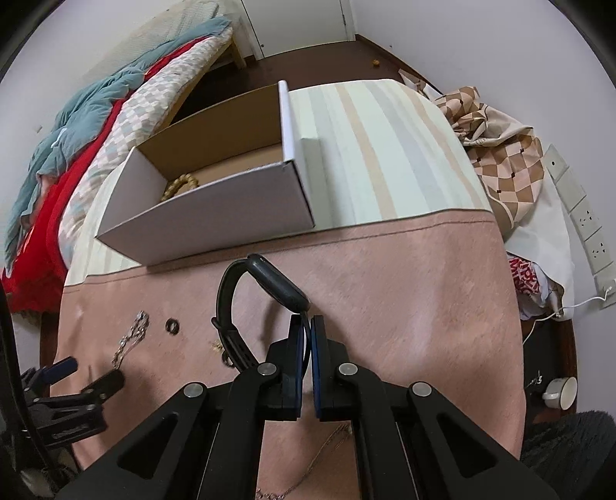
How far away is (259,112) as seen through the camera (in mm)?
188

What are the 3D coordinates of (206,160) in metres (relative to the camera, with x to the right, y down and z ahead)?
(-0.112, -0.112, 0.230)

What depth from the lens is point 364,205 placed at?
0.579ft

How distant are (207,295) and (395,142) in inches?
8.55

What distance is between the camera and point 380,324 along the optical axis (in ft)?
0.46

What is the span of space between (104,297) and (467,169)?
1.362 ft

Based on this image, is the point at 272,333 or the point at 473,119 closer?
the point at 272,333

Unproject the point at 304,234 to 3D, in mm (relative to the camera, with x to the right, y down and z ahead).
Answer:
(-2, -20, 177)

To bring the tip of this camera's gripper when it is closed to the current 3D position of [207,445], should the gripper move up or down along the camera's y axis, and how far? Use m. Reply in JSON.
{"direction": "down", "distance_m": 0.020}

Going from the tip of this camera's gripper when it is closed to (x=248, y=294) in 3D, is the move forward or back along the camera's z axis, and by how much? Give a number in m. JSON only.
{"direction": "forward", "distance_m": 0.038}

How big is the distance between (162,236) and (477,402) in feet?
0.83

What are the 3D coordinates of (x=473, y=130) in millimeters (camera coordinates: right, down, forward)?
(428, -337, 429)

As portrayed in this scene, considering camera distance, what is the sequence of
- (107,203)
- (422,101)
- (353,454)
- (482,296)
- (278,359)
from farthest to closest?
(422,101) → (107,203) → (482,296) → (353,454) → (278,359)

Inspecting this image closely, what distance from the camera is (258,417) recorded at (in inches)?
2.31

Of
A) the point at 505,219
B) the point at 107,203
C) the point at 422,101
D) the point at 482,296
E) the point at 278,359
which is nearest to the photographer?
the point at 278,359

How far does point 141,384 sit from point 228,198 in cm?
18.1

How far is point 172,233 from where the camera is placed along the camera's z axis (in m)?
0.16

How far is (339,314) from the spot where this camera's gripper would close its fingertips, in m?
0.03

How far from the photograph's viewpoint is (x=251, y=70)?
1.44 m

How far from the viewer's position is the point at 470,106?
1.335 feet

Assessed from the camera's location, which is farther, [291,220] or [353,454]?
[291,220]

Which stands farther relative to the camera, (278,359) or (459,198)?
(459,198)

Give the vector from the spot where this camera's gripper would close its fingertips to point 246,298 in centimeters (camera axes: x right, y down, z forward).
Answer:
(-4.5, -1.0, 3.7)

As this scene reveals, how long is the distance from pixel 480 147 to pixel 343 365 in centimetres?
67.4

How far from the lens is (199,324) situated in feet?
0.54

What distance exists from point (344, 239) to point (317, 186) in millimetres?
57

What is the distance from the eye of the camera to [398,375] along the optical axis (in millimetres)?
125
